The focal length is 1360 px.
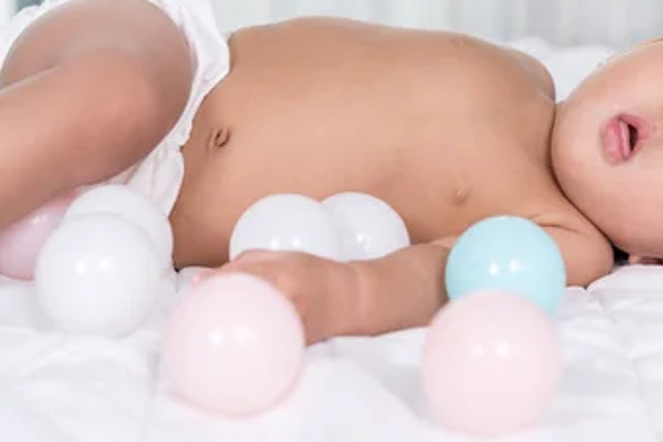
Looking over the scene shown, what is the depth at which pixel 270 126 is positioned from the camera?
4.52ft

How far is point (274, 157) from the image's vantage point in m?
1.36

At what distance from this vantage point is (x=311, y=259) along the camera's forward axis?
1033 mm

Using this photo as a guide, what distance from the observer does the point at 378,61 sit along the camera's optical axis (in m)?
1.44

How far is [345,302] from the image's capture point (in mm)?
1038

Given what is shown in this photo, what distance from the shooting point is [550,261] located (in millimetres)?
1090

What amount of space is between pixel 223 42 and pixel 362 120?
17 cm

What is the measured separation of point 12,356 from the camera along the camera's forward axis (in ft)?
3.14

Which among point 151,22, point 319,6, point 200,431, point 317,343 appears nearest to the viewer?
point 200,431

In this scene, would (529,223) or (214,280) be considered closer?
(214,280)

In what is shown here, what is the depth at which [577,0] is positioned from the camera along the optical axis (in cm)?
305

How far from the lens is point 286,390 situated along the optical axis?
88 cm

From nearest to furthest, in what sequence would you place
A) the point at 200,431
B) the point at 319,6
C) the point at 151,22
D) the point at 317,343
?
the point at 200,431 < the point at 317,343 < the point at 151,22 < the point at 319,6

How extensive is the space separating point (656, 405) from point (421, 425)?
18cm

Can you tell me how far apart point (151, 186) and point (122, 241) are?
304 mm

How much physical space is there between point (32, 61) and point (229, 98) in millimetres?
231

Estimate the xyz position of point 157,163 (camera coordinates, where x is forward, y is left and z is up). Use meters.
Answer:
(1.34, 0.17, 0.06)

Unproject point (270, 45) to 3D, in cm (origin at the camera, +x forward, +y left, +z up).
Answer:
(146, 7, 19)

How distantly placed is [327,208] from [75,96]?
255mm

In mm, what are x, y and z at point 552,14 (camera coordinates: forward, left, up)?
(3070, -504, 470)

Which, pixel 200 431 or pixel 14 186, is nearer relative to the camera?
pixel 200 431

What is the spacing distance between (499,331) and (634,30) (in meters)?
2.35

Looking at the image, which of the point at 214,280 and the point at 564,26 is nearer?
the point at 214,280
